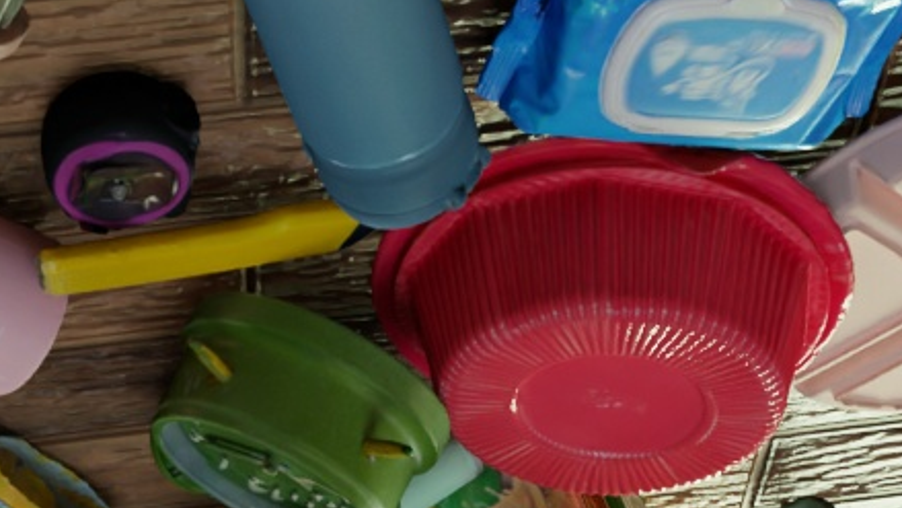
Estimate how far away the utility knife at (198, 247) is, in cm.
71.5
